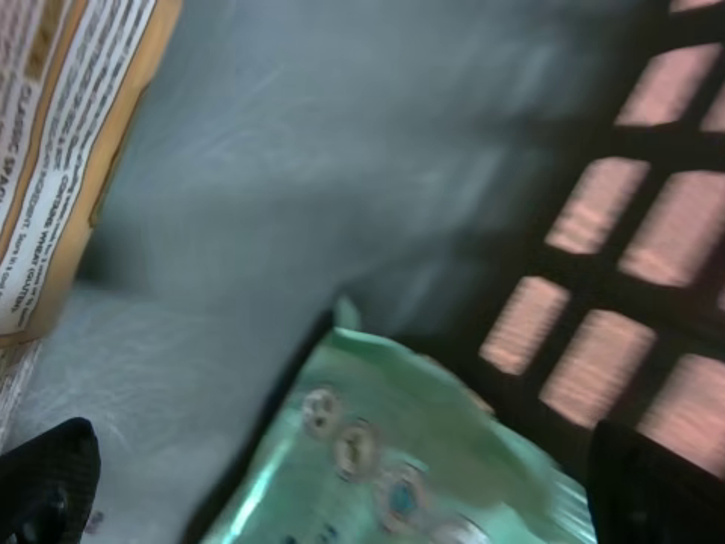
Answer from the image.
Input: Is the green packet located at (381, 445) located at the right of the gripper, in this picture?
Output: yes
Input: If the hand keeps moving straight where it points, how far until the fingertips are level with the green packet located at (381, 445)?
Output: 0.016 meters
